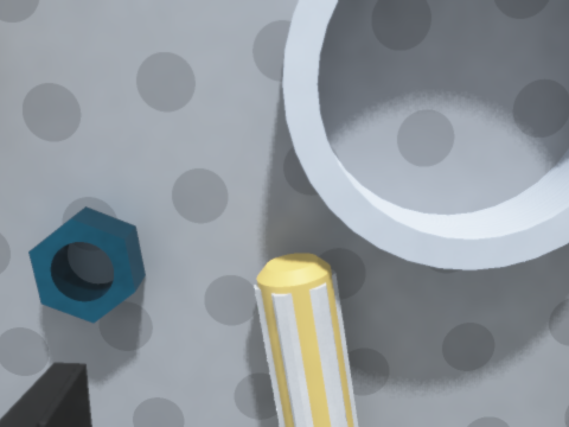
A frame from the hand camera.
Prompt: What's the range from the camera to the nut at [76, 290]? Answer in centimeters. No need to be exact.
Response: Looks like 18 centimeters.

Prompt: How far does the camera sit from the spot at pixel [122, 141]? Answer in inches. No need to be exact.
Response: It's 7 inches away.

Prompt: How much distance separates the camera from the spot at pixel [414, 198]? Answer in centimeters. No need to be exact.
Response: Roughly 18 centimeters.

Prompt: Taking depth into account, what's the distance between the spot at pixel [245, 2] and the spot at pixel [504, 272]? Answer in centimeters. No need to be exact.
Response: It's about 10 centimeters.

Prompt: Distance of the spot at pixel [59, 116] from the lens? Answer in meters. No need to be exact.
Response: Approximately 0.17 meters.

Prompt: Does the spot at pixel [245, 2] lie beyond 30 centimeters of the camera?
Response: no

